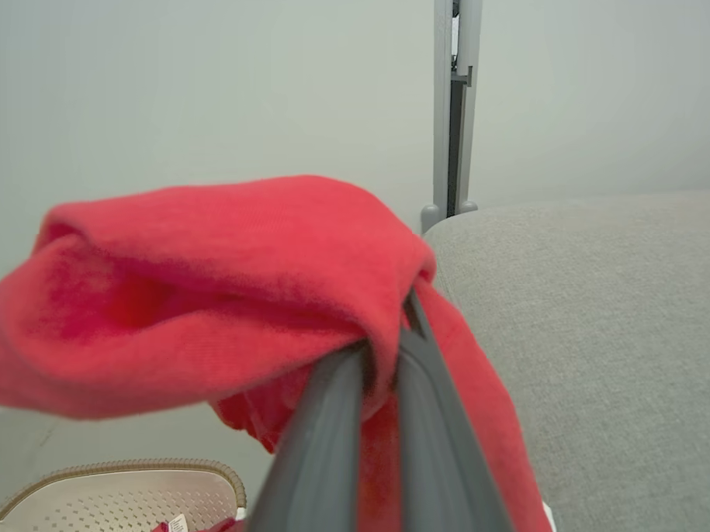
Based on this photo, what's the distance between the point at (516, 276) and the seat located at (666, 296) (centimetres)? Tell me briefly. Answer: About 12.2cm apart.
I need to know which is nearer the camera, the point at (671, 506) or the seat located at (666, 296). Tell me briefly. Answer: It looks like the point at (671, 506) is nearer.
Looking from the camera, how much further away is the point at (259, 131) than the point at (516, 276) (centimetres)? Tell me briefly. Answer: My estimate is 33.3cm.
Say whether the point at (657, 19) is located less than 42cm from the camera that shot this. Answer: No.
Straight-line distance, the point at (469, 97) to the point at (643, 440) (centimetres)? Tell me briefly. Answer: Around 61.8cm.
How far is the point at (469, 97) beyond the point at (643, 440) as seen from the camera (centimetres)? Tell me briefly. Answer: 46.2cm behind.
